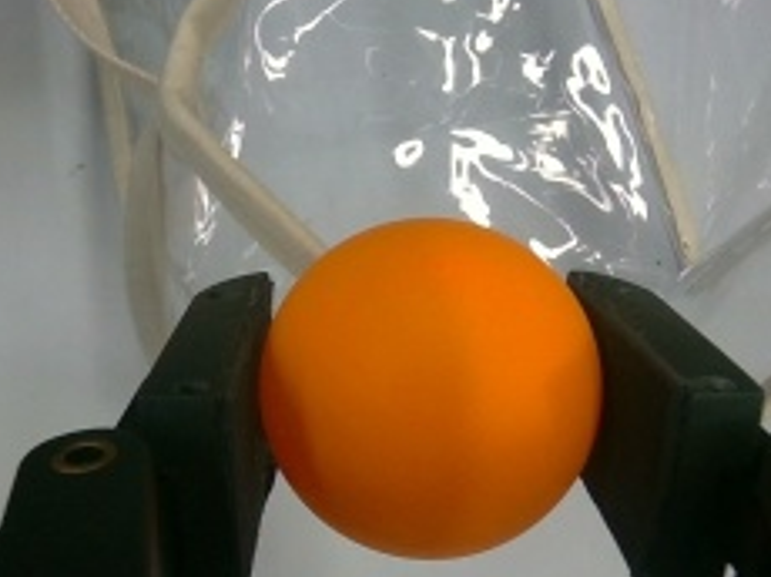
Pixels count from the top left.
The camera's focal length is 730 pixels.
Prompt: Does a 0.73 inches opening suffice to grasp the orange ball across its width? Answer in JSON.
Response: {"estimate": false}

